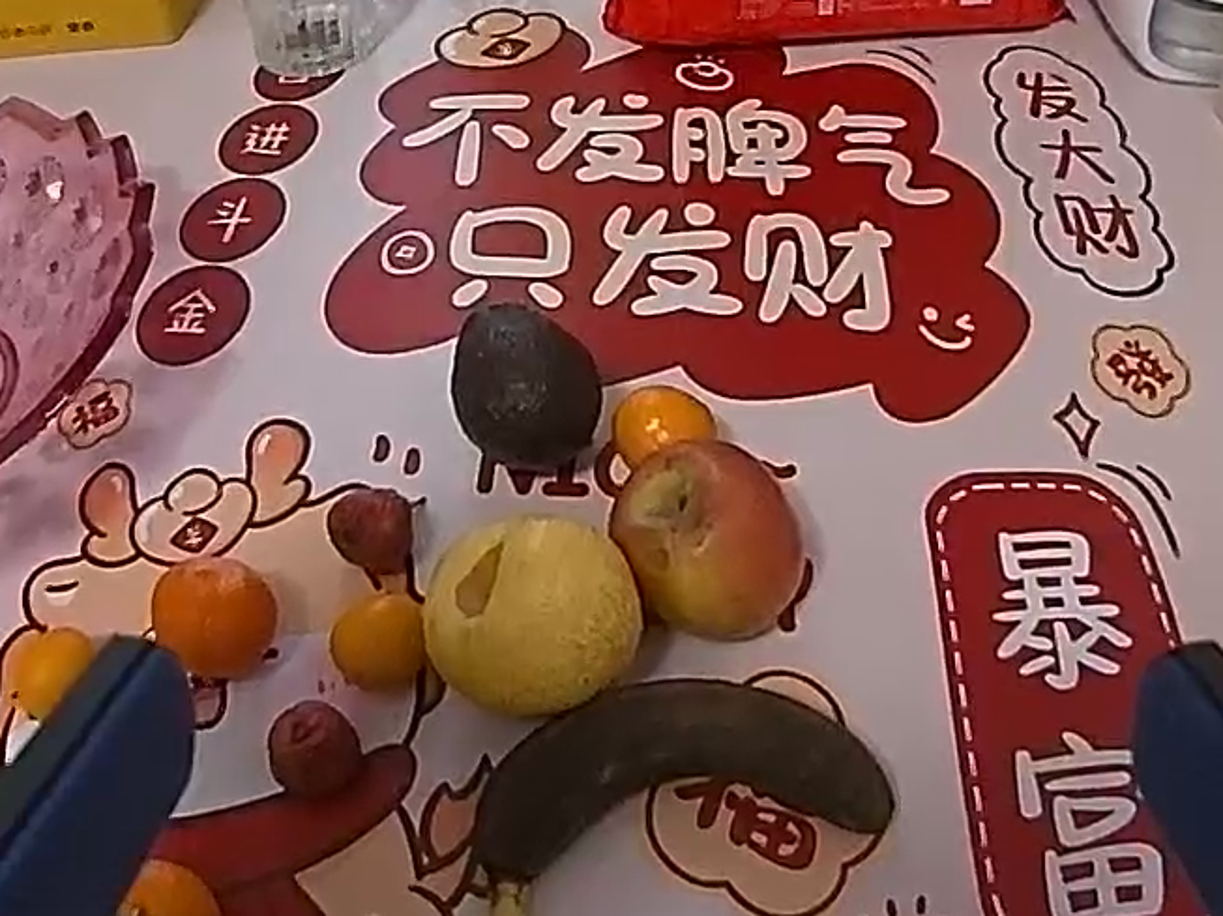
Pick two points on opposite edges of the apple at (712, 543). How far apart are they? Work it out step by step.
True size ≈ 7.1 cm
Edges: (664, 448), (759, 633)
Apparent size = √((759 - 664)² + (633 - 448)²) = 208 px
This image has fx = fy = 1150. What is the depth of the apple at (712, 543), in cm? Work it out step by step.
Distance = focal length × true size / apparent size = 1150 × 7.1 / 208 = 39.3 cm
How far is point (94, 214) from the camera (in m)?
0.48
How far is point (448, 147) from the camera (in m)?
0.60
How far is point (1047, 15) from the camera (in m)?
0.69
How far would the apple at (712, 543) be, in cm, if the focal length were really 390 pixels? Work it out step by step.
Distance = focal length × true size / apparent size = 390 × 7.1 / 208 = 13.3 cm
